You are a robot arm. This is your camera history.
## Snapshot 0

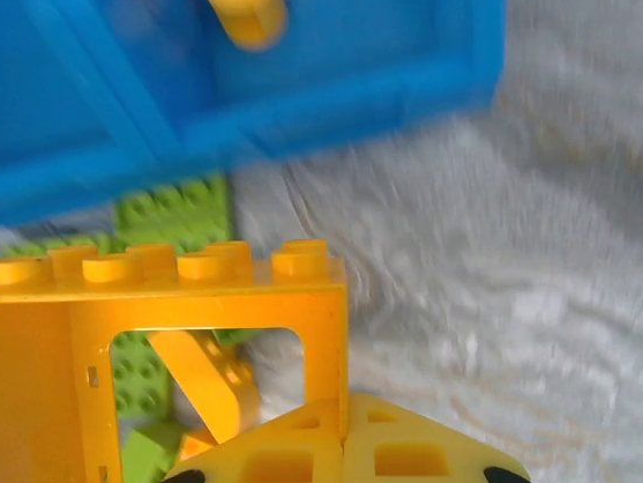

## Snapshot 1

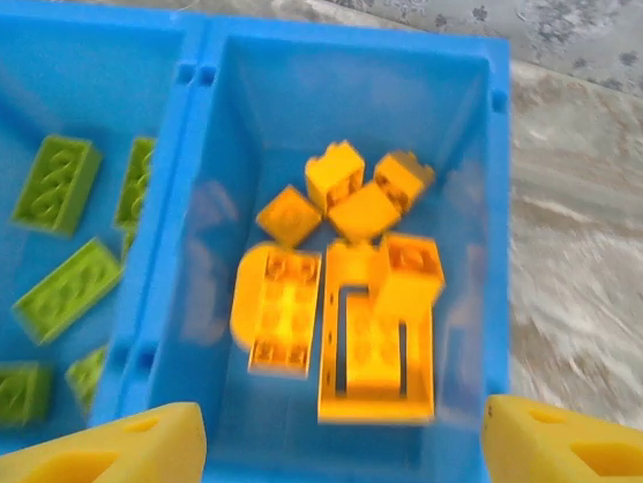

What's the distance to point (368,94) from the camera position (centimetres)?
25.8 cm
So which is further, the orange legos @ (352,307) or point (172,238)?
The orange legos @ (352,307)
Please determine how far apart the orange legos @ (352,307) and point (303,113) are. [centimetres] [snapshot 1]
12.4 cm
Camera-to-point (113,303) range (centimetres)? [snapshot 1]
30.1 cm
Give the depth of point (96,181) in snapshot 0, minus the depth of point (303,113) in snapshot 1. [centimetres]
-6.7 cm
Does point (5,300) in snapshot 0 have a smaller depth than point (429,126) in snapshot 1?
Yes
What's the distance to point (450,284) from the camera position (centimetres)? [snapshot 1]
24.2 cm
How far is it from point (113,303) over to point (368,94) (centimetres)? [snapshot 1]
21.0 cm
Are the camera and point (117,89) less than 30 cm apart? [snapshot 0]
Yes
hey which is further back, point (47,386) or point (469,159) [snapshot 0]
Point (469,159)
